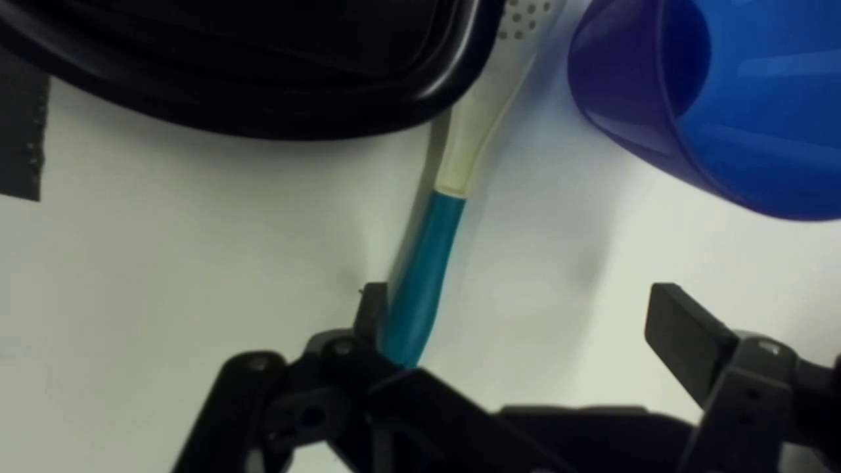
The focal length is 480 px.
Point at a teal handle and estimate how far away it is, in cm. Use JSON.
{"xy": [407, 324], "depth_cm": 17.6}
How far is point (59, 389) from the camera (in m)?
0.183
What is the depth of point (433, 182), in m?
0.176
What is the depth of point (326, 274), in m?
0.182
